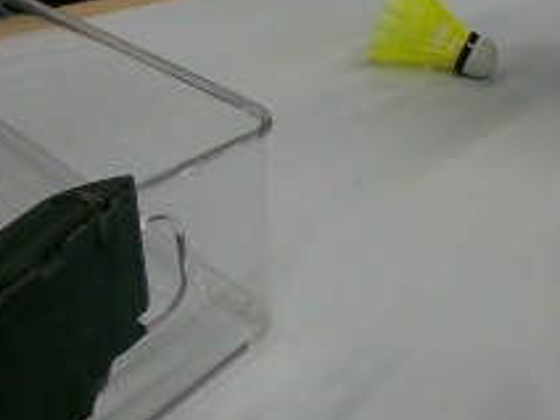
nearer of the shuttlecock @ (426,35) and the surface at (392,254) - the surface at (392,254)
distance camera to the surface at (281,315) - 20 centimetres
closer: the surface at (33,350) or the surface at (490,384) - the surface at (33,350)
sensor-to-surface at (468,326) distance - 20 centimetres
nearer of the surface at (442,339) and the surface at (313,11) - the surface at (442,339)
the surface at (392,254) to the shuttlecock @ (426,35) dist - 19 centimetres
